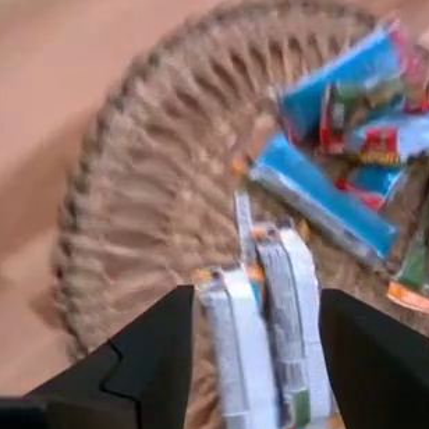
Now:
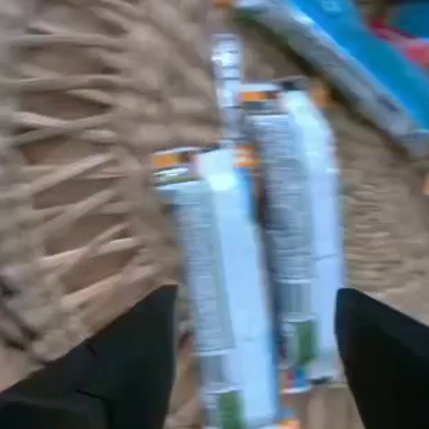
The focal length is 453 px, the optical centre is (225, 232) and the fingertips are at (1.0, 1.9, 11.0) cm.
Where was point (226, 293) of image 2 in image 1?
[242, 367]
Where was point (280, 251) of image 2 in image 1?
[281, 339]
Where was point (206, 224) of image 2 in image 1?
[229, 319]
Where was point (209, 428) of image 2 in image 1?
out of view
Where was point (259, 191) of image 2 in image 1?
[265, 297]
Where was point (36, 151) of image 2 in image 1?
[118, 272]
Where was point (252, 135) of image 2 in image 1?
[259, 258]
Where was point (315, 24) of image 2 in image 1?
[299, 185]
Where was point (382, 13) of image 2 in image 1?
[343, 177]
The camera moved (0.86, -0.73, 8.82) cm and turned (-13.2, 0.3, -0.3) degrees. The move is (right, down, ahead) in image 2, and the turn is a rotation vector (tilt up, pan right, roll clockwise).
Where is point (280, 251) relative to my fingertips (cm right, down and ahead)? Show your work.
In image 1: (281, 339)
Lens distortion: small
Corrected for the turn = (281, 339) rotated by (13.2, -0.3, 0.3) degrees = (277, 233)
Disparity in y = 233 - 251 = -18 px
Pixels from centre = 233 - 232 = 1 px
Depth = (focal length * move down - pixels from centre * move ahead) / disparity = (453 * (-0.73) - 1 * 8.82) / (-18) = (-330.69 - 8.82) / (-18) = -339.51 / (-18) = 18.9 cm
Right of the camera = (x - centre x) * depth / focal length = (280 - 225) * 18.9 / 453 = 2.3 cm
Down from the camera = (y - centre y) * depth / focal length = (251 - 232) * 18.9 / 453 = 0.8 cm
From the fingertips = (right, down, depth) - fingertips = (2.3, 0.8, 18.9) - (1.0, 1.9, 11.0) = (1.3, -1.1, 7.9) cm
If I closed now, would that point be between the fingertips? no
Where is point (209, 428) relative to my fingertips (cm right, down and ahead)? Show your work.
In image 1: out of view, so can't triangulate
Depth ≈ 19.7 cm
Right of the camera = (x - centre x) * depth / focal length = (209 - 225) * 19.7 / 453 = -0.7 cm
Down from the camera = (y - centre y) * depth / focal length = (428 - 232) * 19.7 / 453 = 8.5 cm
From the fingertips = (right, down, depth) - fingertips = (-0.7, 8.5, 19.7) - (1.0, 1.9, 11.0) = (-1.7, 6.6, 8.7) cm
If I closed now, would that point be between the fingertips? no
